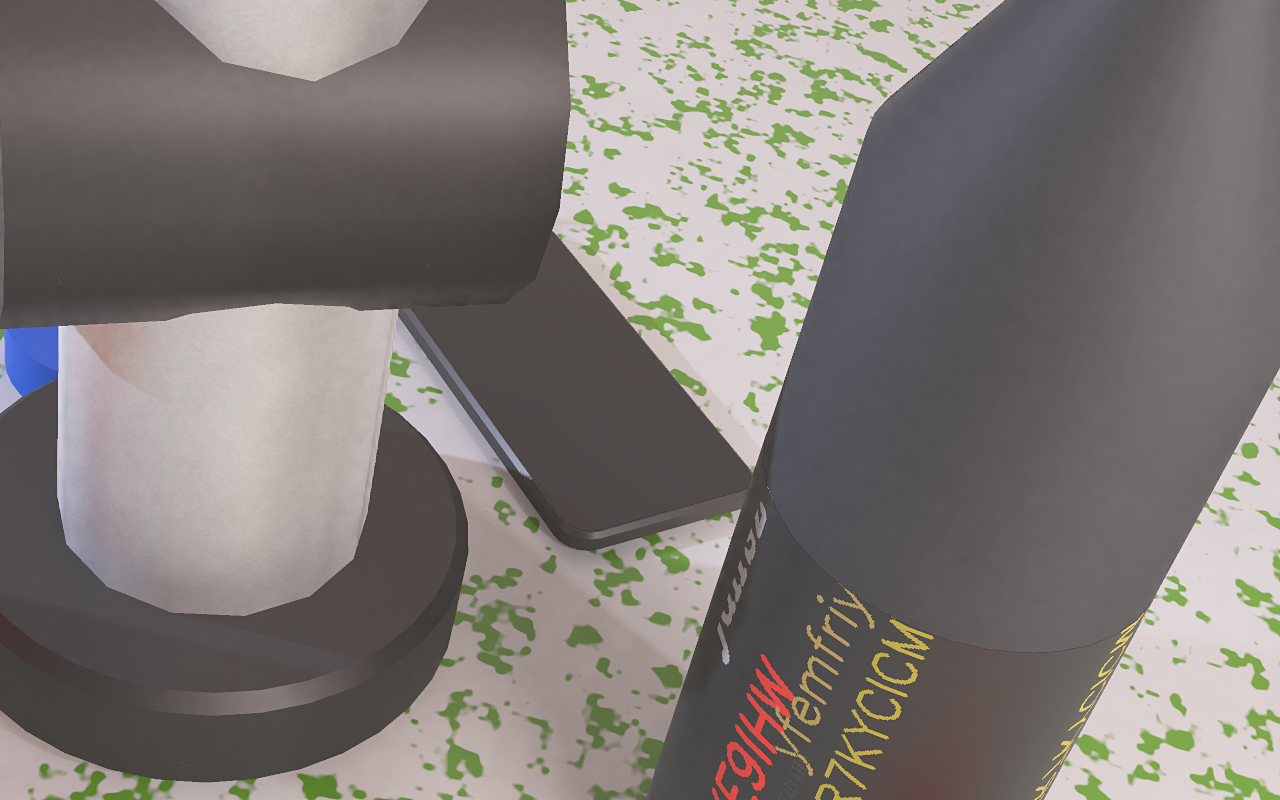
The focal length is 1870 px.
Query: Answer this for the image: the surface at (954, 527) closer to the camera than the phone at (581, 409)? (yes/no)
Result: Yes.
Query: Depth estimate for the surface at (53, 404), please.
Result: I'd say 0.536 meters.
Query: The surface at (170, 201) is how far from the camera?
Result: Roughly 0.383 meters.
Query: Looking at this photo, what's the depth of the surface at (68, 729)?
Result: Looks like 0.478 meters.
